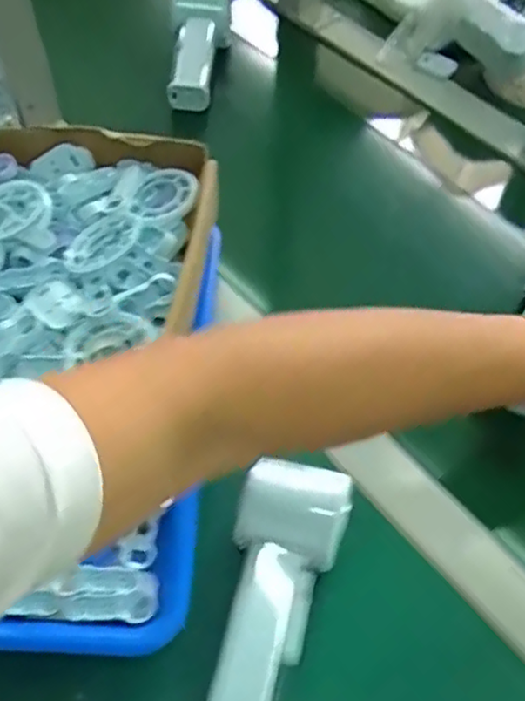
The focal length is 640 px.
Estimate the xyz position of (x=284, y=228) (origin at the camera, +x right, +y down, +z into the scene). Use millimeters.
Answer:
(36, -204, 1096)

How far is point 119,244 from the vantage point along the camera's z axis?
432mm

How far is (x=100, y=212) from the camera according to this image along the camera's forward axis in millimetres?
457

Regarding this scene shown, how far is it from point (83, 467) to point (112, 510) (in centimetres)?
3.8

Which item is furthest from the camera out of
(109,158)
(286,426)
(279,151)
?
(279,151)

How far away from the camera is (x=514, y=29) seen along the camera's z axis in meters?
0.58

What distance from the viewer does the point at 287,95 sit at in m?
0.86

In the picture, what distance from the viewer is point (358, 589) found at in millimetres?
369

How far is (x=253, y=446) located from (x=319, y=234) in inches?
33.75

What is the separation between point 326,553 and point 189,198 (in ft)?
0.85

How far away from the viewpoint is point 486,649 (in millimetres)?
361

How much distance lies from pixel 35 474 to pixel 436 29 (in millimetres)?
647

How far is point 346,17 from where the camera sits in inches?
29.48

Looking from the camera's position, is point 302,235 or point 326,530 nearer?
point 326,530

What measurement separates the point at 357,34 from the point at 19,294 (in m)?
0.53

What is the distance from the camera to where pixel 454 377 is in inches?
11.62

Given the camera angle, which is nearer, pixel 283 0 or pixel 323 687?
pixel 323 687

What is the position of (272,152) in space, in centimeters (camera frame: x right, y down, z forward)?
(1.5, -28.9, 95.8)

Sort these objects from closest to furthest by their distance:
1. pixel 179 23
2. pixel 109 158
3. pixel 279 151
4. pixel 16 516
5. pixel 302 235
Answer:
pixel 16 516 → pixel 109 158 → pixel 179 23 → pixel 279 151 → pixel 302 235

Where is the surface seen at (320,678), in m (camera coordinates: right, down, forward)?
(0.033, 0.186, 0.356)

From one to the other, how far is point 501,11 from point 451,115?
5.46 inches

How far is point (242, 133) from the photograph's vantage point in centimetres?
91.9

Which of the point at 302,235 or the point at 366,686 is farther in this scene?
the point at 302,235
